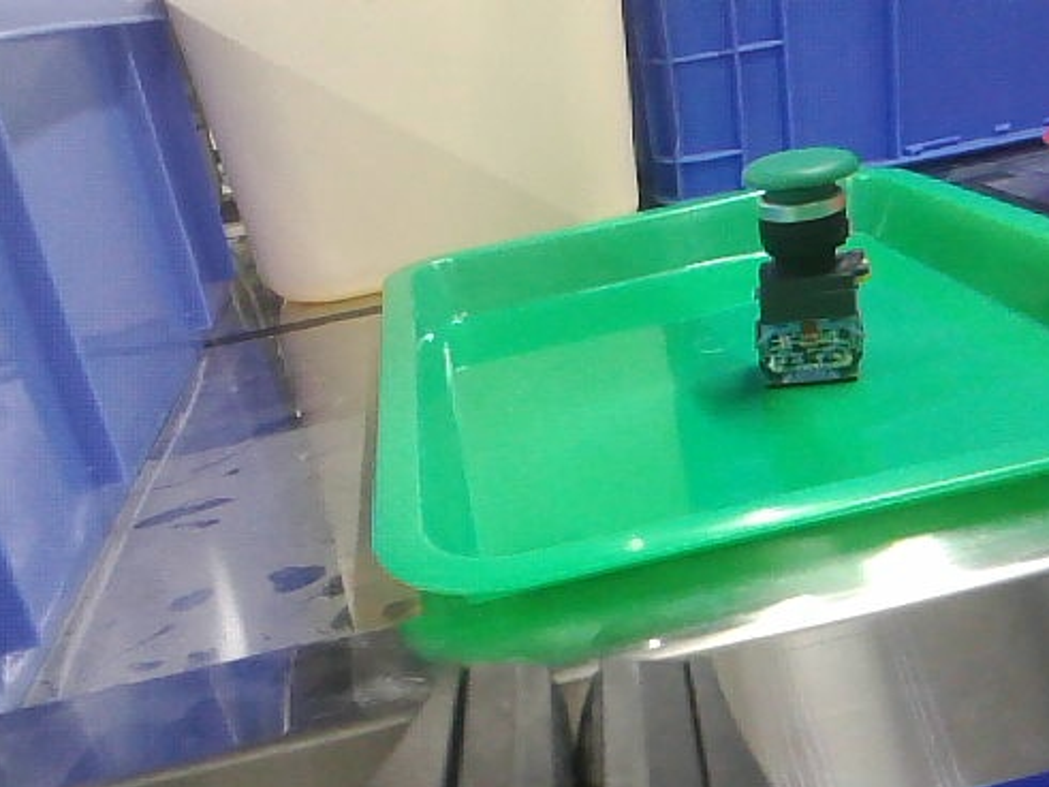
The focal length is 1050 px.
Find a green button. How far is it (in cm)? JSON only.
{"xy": [795, 176], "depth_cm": 34.4}
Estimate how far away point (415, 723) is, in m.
0.10
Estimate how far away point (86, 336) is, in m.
0.38
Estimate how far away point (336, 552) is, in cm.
32.9
